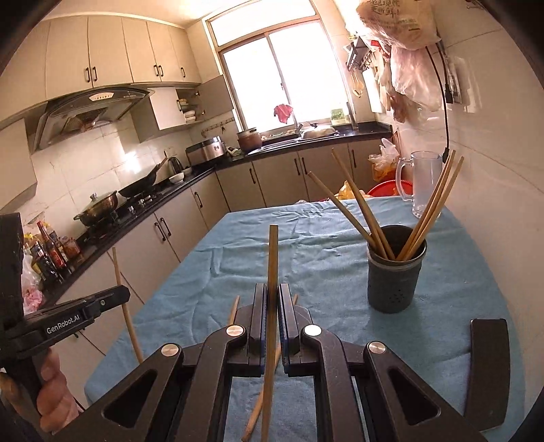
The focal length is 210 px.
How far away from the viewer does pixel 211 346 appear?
0.07 meters

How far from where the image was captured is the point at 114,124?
3.965 feet

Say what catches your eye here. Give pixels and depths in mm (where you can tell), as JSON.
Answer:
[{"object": "clear plastic pitcher", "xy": [425, 184]}, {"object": "wrinkled blue cloth-covered table", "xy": [306, 245], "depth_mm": 447}, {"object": "dark grey cylindrical utensil holder", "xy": [396, 272], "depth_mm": 205}]

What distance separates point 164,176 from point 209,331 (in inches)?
72.19

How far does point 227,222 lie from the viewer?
26.42 inches

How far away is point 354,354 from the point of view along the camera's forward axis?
6.5 cm

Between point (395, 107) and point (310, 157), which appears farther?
point (310, 157)

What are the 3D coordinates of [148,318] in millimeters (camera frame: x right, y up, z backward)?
(-248, -173, -359)

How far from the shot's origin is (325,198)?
1.55 meters

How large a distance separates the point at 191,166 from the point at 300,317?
6.137 feet

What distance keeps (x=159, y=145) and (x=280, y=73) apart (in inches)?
54.50

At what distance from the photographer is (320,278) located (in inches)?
13.78

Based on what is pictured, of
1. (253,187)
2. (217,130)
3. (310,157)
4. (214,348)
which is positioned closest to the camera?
(214,348)

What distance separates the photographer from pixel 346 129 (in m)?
1.56

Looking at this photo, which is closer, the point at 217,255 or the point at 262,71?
the point at 217,255

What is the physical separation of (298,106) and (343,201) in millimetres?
1634

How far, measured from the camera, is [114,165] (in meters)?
1.28

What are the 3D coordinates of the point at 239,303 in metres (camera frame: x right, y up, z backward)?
(-0.049, -0.120, -0.349)
